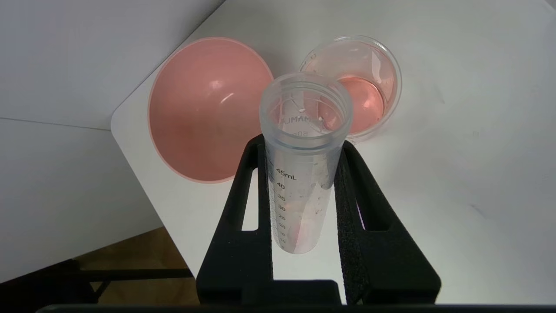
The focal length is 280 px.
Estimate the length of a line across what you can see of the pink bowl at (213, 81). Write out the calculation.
True span ≈ 14.8 cm
Opposite edges: (190, 179), (222, 38)
Apparent span = sqrt((222 - 190)^2 + (179 - 38)^2) = 145 px
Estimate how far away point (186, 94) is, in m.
0.332
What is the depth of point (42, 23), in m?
0.253
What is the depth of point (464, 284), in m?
0.283
